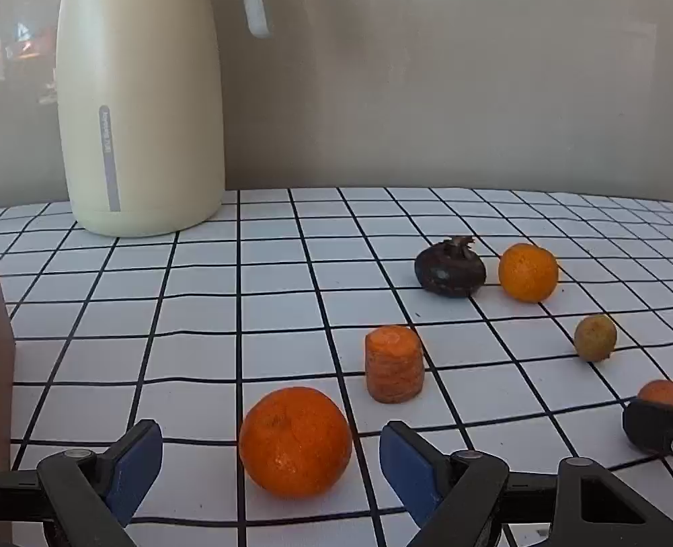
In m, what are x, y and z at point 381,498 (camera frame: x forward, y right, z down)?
(0.172, 0.018, 0.082)

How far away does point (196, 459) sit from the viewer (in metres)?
0.183

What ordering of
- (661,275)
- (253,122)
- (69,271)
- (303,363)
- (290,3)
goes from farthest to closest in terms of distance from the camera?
(253,122)
(290,3)
(661,275)
(69,271)
(303,363)

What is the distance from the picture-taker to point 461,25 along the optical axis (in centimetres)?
46.9

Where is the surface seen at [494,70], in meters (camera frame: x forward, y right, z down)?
(0.496, 0.175, -0.219)

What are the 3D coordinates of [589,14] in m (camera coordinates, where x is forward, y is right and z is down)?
(0.478, 0.304, -0.303)

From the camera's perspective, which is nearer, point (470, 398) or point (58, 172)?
point (470, 398)

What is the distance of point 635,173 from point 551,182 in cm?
14.4

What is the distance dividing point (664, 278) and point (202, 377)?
37.1 cm

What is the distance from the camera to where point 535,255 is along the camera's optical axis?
0.299 metres

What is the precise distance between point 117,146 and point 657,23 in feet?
2.100

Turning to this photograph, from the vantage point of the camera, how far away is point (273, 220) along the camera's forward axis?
0.408 m

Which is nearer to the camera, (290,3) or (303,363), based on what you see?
(303,363)

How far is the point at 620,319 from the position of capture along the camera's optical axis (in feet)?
0.977

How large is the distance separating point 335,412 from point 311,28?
0.402 metres

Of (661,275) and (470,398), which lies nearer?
(470,398)

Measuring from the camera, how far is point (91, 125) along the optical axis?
1.052 feet

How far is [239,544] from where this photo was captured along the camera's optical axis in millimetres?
150

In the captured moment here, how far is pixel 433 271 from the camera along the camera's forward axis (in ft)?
0.996

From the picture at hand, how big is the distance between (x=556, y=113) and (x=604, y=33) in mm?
126

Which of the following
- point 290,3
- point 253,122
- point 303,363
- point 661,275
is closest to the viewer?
point 303,363

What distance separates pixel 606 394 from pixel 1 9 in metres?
0.598

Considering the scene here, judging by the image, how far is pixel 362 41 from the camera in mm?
464
